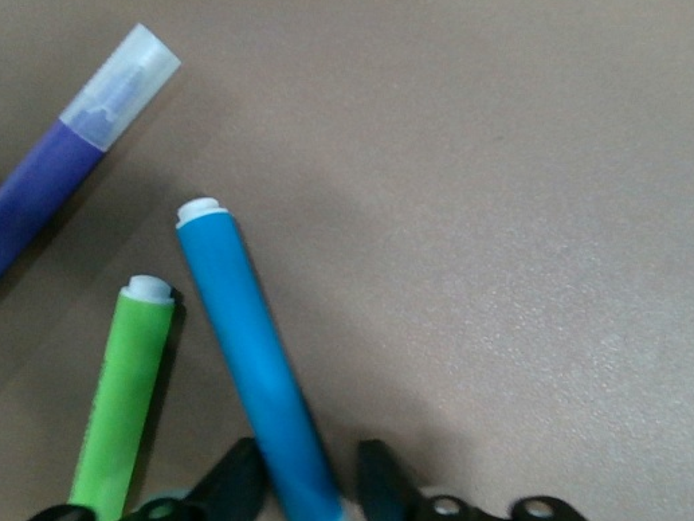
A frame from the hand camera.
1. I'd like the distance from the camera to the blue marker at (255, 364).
14cm
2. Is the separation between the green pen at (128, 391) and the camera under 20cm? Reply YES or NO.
YES
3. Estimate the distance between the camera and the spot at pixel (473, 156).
15cm
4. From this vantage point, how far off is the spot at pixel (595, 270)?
15cm
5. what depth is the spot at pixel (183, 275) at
15cm
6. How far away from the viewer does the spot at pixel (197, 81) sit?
15cm
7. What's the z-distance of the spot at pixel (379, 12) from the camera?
15cm
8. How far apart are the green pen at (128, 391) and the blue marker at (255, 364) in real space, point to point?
3cm
